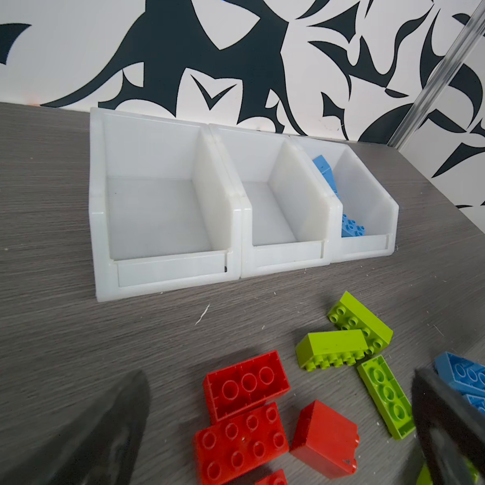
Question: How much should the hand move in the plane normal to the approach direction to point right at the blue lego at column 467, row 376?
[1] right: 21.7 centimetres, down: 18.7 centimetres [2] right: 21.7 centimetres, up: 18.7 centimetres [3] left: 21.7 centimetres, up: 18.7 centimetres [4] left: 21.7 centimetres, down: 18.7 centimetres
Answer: [1] right: 21.7 centimetres, down: 18.7 centimetres

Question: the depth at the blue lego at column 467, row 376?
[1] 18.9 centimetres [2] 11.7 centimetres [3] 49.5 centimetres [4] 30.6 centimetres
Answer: [4] 30.6 centimetres

